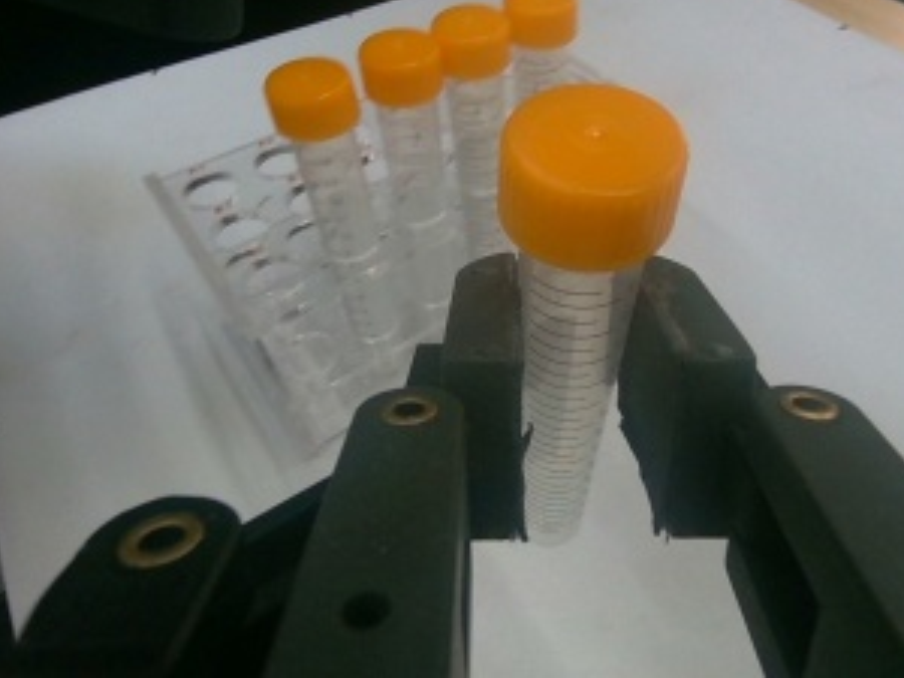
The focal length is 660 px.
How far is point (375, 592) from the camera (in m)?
0.050
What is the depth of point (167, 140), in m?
0.336
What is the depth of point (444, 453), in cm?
6.6
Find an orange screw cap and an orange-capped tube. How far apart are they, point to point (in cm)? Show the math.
Orange screw cap: at (468, 28), depth ≈ 16.7 cm
Orange-capped tube: at (592, 140), depth ≈ 6.3 cm
Gap across the image ≈ 6.0 cm
Depth gap = 16.7 − 6.3 = 10.4 cm
Distance = √(gap across the image² + depth gap²) = √(6.0² + 10.4²) = 12.0 cm
